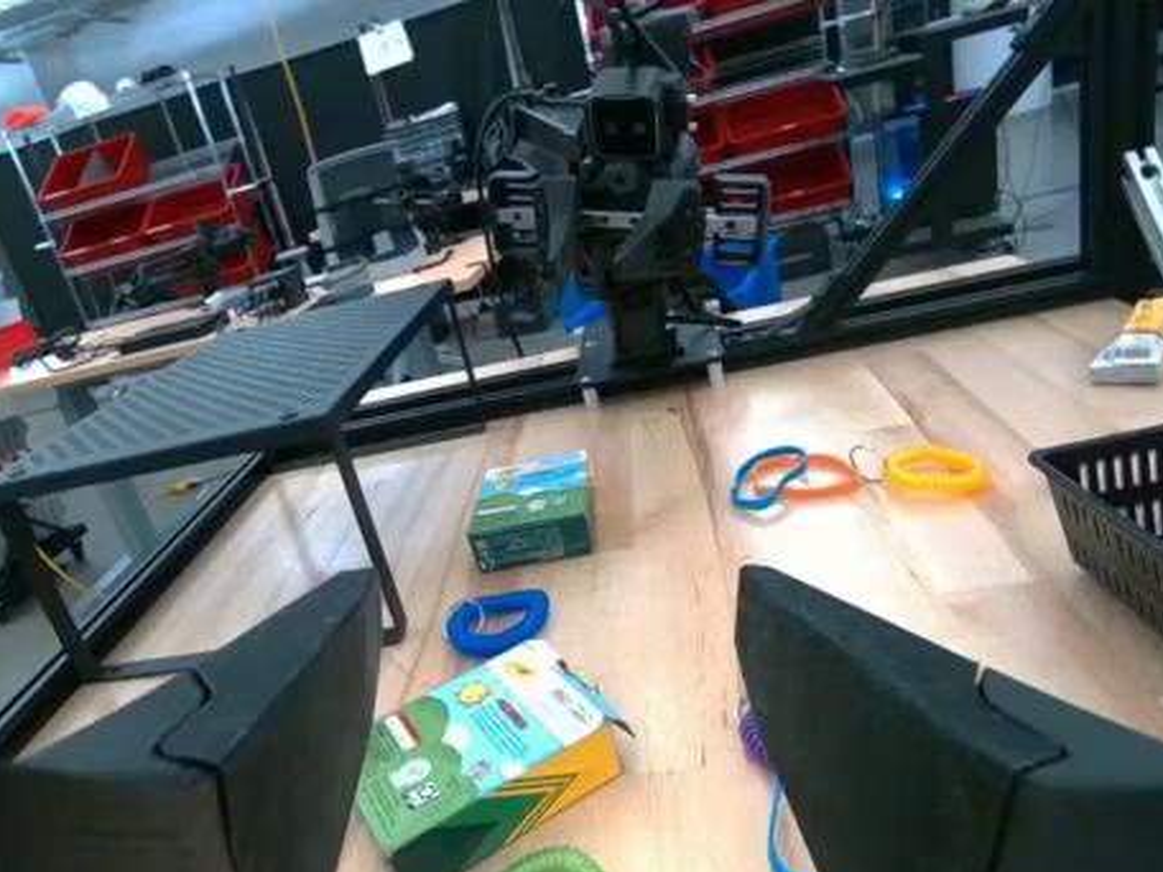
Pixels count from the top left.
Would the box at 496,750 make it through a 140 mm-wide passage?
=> yep
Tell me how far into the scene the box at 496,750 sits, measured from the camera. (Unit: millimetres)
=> Estimated at 317 mm.
